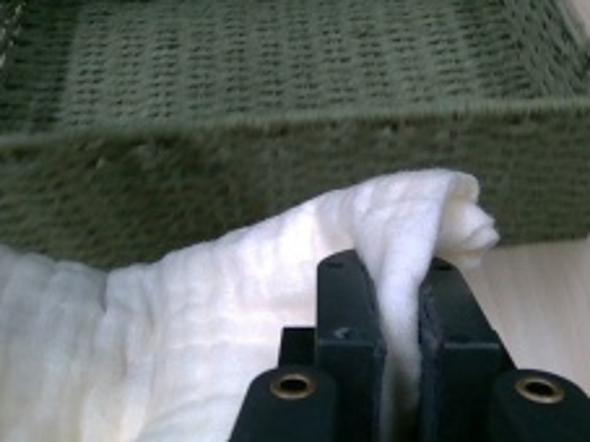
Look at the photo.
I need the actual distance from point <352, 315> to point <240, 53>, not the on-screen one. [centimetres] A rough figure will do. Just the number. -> 38
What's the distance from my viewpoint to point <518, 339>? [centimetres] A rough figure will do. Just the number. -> 30
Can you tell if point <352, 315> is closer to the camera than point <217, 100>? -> Yes.
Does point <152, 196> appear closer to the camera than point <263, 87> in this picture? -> Yes.
